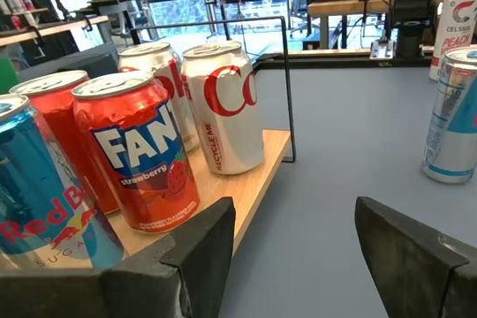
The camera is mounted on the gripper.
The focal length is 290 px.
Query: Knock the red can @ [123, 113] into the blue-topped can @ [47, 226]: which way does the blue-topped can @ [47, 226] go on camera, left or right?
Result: left
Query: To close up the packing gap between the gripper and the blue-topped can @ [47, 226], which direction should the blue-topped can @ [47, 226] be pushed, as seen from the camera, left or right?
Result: right
